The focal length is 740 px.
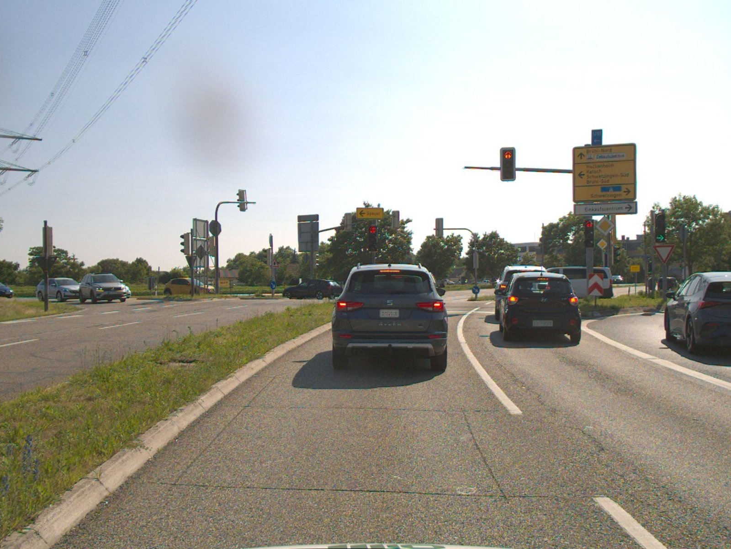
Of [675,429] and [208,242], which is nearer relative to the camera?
[675,429]

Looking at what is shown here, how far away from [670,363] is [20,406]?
1020cm

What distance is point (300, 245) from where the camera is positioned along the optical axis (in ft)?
197

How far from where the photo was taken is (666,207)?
237 ft

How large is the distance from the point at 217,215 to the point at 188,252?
4770 millimetres

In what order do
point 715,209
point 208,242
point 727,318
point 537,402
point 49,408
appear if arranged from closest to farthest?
point 49,408
point 537,402
point 727,318
point 208,242
point 715,209

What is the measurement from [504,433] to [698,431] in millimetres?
1927

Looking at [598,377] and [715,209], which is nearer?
[598,377]

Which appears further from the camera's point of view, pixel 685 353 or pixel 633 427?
pixel 685 353

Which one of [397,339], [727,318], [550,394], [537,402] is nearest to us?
[537,402]

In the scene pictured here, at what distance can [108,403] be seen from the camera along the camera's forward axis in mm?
7364

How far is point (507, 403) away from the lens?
865 centimetres

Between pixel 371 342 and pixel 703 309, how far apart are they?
7104mm

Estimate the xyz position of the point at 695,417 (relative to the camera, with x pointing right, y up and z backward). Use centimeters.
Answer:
(351, -145, -795)

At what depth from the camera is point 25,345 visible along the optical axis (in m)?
14.7

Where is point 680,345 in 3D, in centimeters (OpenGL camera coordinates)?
(665, -144, -1578)

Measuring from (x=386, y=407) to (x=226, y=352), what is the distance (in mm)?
4249

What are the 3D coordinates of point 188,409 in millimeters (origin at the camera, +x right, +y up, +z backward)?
(-1807, -1318, -7511)

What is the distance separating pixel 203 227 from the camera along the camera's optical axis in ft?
139

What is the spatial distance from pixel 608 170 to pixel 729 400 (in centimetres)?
2280

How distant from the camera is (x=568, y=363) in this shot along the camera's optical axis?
12.6m

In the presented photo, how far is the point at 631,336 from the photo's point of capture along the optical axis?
58.3 ft

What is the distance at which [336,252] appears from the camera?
247 feet
